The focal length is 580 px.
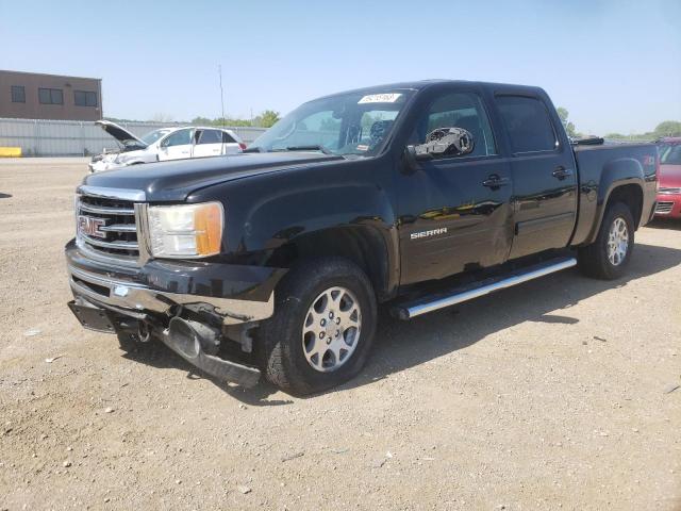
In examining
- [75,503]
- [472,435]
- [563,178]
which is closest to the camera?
[75,503]

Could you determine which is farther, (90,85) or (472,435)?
(90,85)

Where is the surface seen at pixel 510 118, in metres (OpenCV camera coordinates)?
(1.46, -1.18, 4.98)

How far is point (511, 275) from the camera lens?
195 inches

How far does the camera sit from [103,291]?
349cm

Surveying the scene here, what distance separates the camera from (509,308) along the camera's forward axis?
5.36 m

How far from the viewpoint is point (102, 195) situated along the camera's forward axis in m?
3.48

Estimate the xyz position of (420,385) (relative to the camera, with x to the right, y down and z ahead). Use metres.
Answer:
(0.51, 0.83, 3.70)

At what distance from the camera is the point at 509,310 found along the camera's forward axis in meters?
5.29

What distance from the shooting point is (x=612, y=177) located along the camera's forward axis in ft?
19.4

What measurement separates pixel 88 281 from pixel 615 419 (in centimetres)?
323

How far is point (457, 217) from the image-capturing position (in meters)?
4.21

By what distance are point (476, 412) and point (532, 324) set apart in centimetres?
178

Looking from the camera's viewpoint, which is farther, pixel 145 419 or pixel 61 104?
pixel 61 104

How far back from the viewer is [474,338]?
4.56m

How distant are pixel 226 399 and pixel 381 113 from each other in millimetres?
2266

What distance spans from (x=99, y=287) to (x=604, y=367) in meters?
3.39

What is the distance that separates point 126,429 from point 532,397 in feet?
7.82

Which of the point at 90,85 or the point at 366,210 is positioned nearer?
the point at 366,210

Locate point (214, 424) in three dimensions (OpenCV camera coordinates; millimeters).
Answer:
(-702, 939, 3225)

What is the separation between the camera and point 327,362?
3656mm

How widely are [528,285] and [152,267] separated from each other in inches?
168

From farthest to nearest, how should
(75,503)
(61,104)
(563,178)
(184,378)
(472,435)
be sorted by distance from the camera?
(61,104) → (563,178) → (184,378) → (472,435) → (75,503)
